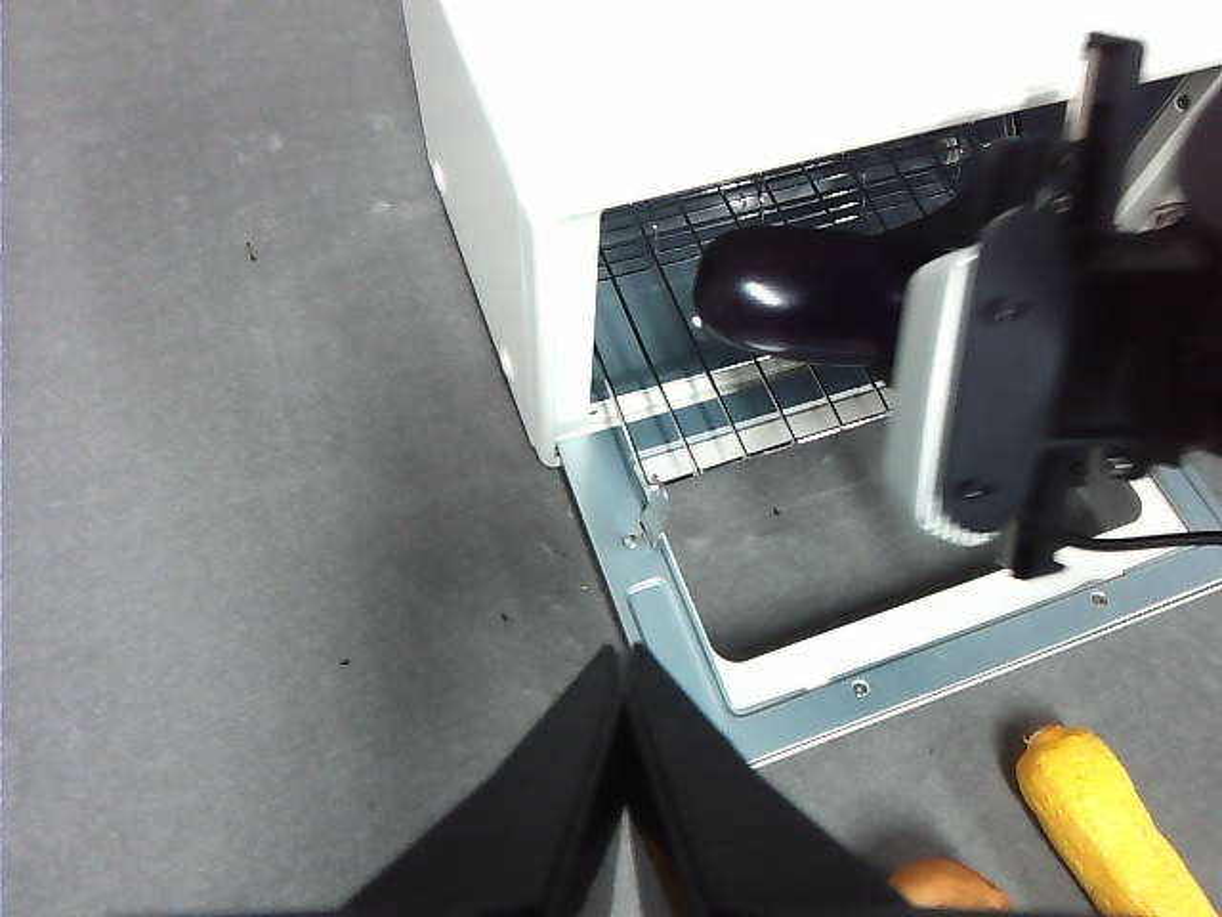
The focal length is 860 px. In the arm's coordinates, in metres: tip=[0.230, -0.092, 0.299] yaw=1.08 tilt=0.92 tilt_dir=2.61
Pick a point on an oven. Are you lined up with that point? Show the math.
Oven: pixel (764, 79)
Going straight down, the gripper lands at: (602, 892)
Gap right in the image: about 0.049 m
Gap up in the image: about 0.218 m
Image right, in the arm's axes = (cos(yaw), sin(yaw)) = (cos(1.08), sin(1.08)) = (0.471, 0.882)
Image up, in the arm's axes = (-sin(yaw), cos(yaw)) = (-0.882, 0.471)
Move = gap right * image right + gap up * image up = 0.049 * (0.471, 0.882) + 0.218 * (-0.882, 0.471) = (-0.169, 0.146) m
Goal = tip + move = (0.230, -0.092) + (-0.169, 0.146) = (0.061, 0.054) m
Length of the move = sqrt((-0.169)^2 + 0.146^2) = 0.223 m
Lined up (within 0.02 m)? 0.223 >= 0.02, so no
